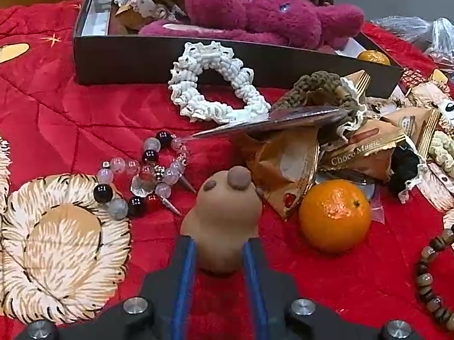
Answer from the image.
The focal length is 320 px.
**Question:** Which is further into the scene, the small brown toy animal or the white scrunchie located at column 199, row 55?
**Answer:** the white scrunchie

**Question:** which one closer to camera, the red blanket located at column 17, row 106 or the orange located at column 334, row 211?
**Answer:** the orange

**Question:** Next: overall length of the small brown toy animal. (Unit: m)
**Answer:** 0.044m

